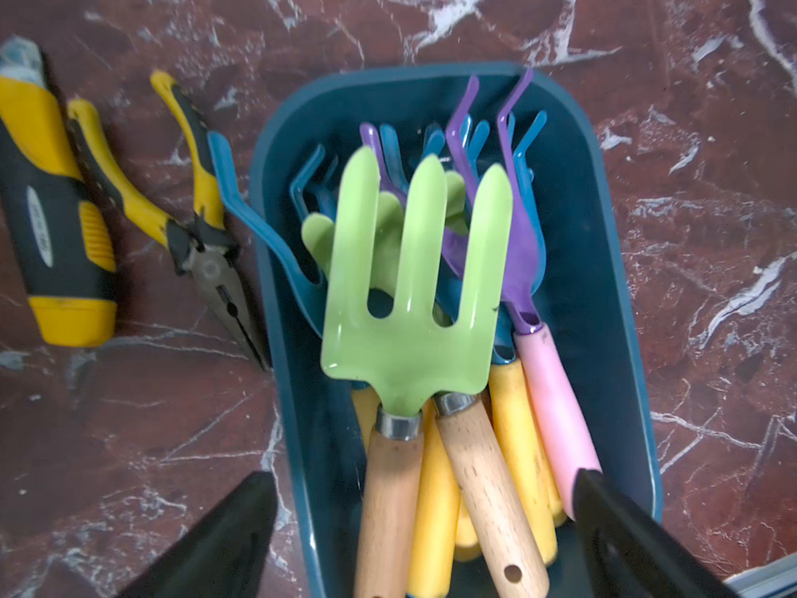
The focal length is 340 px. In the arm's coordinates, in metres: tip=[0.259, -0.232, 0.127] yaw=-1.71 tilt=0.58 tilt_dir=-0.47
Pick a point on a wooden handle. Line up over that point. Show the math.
Wooden handle: pixel (490, 497)
Spot straight below the gripper: (400, 431)
Gap right in the image ≈ 0.039 m
Gap up in the image ≈ -0.028 m
Image right, in the arm's axes = (cos(yaw), sin(yaw)) = (cos(-1.71), sin(-1.71)) = (-0.139, -0.990)
Image up, in the arm's axes = (-sin(yaw), cos(yaw)) = (0.990, -0.139)
Move = gap right × image right + gap up × image up = 0.039 × (-0.139, -0.990) + (-0.028) × (0.990, -0.139) = (-0.033, -0.035) m
Goal = tip + move = (0.259, -0.232) + (-0.033, -0.035) = (0.226, -0.267) m
Distance to move = √((-0.033)² + (-0.035)²) = 0.048 m
Lined up before the move (within 0.02 m)? 0.048 ≥ 0.02, so no
